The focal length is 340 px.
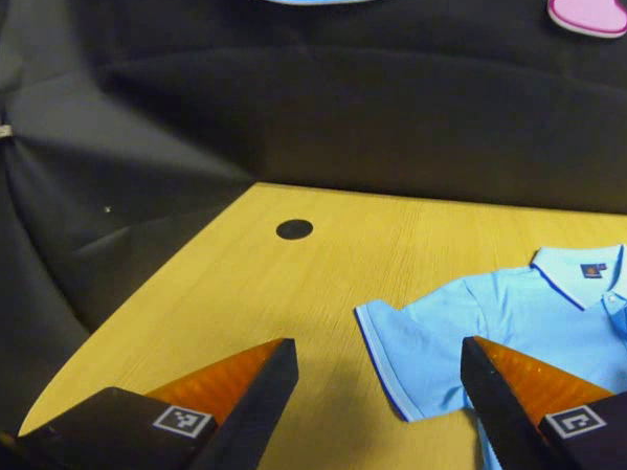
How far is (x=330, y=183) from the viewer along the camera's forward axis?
1.794 feet

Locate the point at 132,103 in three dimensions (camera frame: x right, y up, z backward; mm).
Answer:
(-329, 240, -481)

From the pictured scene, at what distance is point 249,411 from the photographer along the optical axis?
3.91 inches

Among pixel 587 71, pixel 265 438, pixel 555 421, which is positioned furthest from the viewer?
pixel 587 71

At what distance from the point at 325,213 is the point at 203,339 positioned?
0.908ft

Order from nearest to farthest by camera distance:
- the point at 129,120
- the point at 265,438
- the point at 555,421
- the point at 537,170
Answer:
1. the point at 555,421
2. the point at 265,438
3. the point at 537,170
4. the point at 129,120

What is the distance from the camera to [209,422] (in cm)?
8.3

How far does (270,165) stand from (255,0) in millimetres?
303

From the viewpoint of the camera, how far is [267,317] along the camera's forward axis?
0.330 meters

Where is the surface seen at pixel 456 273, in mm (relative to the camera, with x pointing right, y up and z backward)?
(162, -54, -357)

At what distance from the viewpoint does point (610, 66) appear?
0.236 meters

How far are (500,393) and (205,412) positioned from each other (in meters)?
0.100

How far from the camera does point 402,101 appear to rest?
1.271ft

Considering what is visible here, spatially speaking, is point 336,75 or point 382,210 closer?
point 336,75

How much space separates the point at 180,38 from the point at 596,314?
0.691m

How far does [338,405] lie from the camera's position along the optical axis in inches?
9.54

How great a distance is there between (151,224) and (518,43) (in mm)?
679

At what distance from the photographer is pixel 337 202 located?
518 mm

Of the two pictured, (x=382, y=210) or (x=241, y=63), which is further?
(x=382, y=210)

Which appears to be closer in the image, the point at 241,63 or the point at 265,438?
the point at 265,438

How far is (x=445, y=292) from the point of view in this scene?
0.346 meters

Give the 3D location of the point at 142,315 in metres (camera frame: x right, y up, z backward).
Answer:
(-0.194, -0.106, -0.334)

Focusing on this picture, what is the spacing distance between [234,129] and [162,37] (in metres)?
0.214
